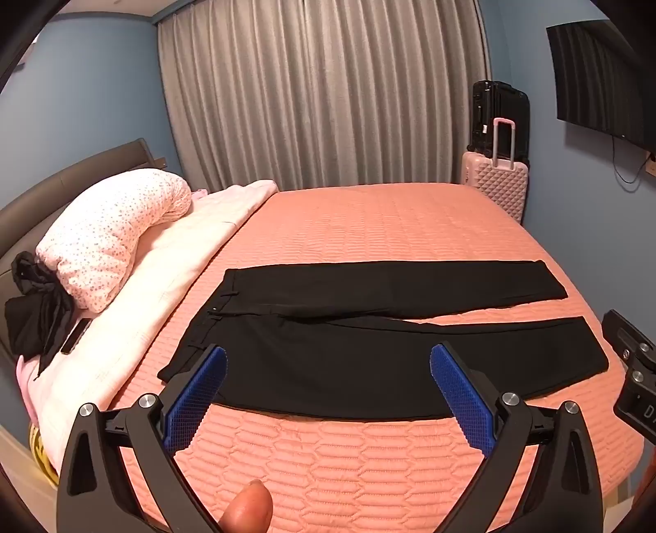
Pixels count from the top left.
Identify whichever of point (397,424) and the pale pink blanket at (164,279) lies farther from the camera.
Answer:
The pale pink blanket at (164,279), I'd say.
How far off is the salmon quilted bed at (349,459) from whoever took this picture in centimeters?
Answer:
Looks like 27.9cm.
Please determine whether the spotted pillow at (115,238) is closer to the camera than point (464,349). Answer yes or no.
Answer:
no
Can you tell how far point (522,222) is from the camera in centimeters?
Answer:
Maybe 133.6cm.
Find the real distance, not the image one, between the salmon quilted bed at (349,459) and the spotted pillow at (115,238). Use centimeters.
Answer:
Straight line: 87.4cm.
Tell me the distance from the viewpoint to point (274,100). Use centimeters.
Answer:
Its depth is about 142.7cm.
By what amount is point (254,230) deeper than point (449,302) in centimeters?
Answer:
Depth difference is 43.8cm.
